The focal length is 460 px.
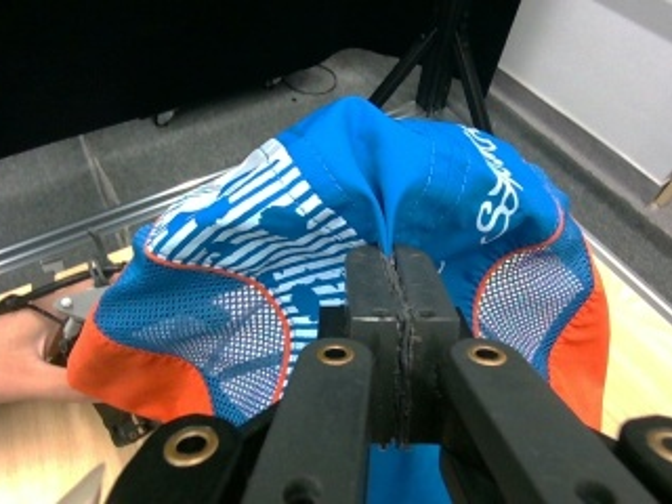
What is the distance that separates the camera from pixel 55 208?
134.7 cm

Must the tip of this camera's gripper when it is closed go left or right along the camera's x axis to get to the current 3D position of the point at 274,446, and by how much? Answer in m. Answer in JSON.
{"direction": "left", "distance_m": 0.019}

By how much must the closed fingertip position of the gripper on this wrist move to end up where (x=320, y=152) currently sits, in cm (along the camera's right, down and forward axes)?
(-1.6, -3.4, 1.5)

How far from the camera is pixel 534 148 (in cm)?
158.3

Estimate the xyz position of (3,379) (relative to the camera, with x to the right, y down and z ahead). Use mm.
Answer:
(-223, 85, 309)

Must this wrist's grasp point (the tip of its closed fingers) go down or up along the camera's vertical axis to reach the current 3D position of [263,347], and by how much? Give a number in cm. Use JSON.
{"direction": "down", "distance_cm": 2.4}

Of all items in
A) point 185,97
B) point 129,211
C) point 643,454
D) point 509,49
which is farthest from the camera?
point 509,49

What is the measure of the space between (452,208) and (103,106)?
1471 mm

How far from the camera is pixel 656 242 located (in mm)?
1293

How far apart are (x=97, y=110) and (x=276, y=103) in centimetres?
60.6

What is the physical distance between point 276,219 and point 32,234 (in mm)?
1438

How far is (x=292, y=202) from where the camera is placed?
0.121 meters

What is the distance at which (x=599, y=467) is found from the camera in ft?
0.160

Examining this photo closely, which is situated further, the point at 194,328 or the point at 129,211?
the point at 129,211

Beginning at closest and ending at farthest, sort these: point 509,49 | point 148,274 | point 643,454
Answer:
point 643,454 < point 148,274 < point 509,49

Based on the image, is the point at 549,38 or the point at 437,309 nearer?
the point at 437,309

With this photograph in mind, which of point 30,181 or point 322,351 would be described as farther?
point 30,181

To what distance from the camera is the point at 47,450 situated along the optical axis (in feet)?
1.211

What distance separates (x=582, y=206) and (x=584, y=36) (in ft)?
1.651

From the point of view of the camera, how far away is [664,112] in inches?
48.47

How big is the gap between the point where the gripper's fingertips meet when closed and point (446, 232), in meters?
0.031

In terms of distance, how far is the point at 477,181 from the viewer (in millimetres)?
125

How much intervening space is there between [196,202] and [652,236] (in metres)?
1.523

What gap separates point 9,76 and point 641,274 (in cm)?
172.1

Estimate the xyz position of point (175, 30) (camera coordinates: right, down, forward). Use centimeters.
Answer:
(-44.7, -61.8, 127.4)

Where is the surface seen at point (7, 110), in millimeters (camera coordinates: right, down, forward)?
(-855, -369, 1197)

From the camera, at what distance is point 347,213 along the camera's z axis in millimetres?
123
